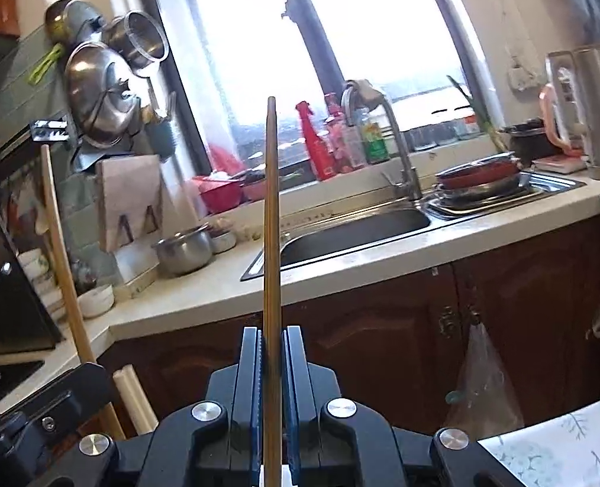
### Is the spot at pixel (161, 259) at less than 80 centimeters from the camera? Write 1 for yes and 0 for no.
0

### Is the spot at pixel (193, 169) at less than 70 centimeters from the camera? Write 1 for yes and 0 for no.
0

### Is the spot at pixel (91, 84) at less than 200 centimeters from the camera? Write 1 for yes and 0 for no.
1

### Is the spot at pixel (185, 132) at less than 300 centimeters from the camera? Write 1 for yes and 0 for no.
1

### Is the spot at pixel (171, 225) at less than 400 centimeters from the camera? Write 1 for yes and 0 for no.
1

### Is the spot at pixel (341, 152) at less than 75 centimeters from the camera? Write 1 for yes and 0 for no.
0

